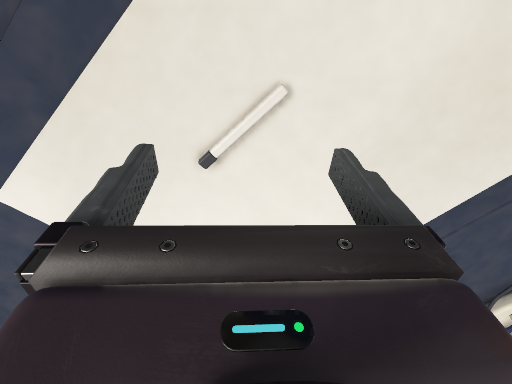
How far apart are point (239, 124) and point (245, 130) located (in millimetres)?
10

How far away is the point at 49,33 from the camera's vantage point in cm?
24.9

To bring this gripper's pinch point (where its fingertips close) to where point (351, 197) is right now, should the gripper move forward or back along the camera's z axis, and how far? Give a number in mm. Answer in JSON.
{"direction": "back", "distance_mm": 25}

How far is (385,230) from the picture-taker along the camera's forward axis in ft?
0.263

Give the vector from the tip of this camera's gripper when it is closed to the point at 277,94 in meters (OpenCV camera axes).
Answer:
(0.031, -0.091, 0.129)

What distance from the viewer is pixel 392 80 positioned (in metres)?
0.305

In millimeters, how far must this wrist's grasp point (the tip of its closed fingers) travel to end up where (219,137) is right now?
174

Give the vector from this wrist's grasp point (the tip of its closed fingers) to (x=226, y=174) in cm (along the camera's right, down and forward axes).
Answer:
(-3.5, -0.4, 19.5)

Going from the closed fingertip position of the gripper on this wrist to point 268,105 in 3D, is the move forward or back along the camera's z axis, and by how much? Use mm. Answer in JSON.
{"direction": "forward", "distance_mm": 135}

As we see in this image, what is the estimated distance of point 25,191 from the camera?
0.342m

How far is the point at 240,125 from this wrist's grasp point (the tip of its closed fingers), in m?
0.159

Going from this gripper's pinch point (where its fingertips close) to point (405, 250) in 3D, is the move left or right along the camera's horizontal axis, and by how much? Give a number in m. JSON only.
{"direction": "right", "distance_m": 0.050}

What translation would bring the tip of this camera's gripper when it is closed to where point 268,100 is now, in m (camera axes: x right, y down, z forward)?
(0.021, -0.086, 0.132)

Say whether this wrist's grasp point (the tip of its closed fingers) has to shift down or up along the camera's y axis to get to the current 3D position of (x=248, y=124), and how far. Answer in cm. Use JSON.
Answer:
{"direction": "up", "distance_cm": 6.2}

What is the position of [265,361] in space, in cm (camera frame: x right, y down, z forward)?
(0.2, 3.2, 4.7)

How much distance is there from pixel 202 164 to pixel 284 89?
13.7 centimetres

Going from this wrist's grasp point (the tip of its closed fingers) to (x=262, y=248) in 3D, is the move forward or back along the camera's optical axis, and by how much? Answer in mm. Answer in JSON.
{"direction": "back", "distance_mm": 91}

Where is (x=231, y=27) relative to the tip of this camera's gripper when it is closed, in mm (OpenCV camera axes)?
(-19, -147, 96)

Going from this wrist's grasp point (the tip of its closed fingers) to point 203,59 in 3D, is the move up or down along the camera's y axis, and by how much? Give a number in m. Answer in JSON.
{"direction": "up", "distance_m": 0.122}
